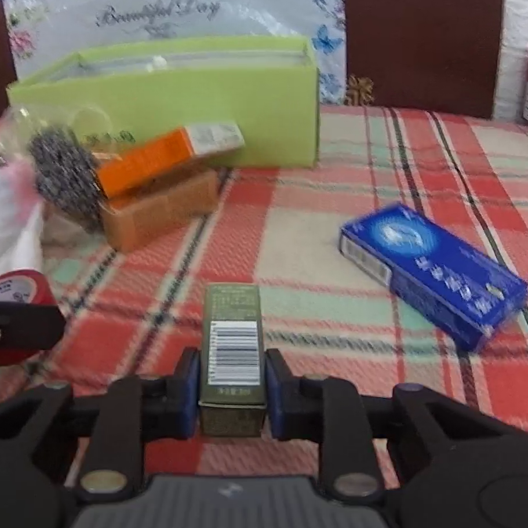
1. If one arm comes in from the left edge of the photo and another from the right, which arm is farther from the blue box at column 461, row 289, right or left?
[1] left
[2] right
1
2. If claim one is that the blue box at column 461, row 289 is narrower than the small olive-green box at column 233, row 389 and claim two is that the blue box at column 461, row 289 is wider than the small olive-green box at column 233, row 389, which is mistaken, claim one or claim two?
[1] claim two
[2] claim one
2
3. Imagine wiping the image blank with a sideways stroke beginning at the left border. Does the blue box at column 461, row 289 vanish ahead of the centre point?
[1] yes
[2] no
2
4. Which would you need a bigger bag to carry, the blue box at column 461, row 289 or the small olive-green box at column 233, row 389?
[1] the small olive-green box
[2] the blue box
2
